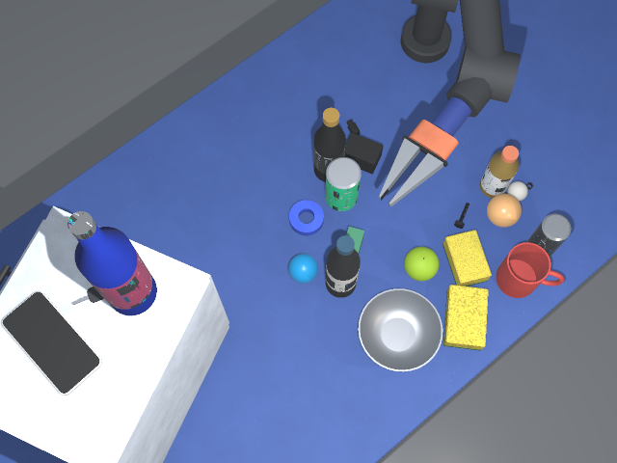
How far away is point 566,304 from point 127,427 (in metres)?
1.578

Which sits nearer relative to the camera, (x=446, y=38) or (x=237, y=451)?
(x=237, y=451)

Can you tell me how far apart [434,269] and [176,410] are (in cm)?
53.9

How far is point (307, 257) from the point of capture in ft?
5.059

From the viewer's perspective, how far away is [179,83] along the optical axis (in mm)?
2636

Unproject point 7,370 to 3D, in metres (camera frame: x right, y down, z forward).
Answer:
(-0.448, 0.207, 1.207)

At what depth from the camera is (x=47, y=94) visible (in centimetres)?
262.4

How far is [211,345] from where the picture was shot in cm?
145.9

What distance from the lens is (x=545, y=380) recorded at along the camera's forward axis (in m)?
2.304

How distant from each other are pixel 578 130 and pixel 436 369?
59.5 cm

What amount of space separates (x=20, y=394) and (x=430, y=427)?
134.7cm

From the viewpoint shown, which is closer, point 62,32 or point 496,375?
point 496,375

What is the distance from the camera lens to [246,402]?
1499mm

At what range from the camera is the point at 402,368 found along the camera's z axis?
148.1 cm

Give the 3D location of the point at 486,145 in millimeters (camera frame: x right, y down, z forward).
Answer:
(368, -179, 1678)

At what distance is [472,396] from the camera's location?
2.289m

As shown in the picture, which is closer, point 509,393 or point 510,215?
point 510,215
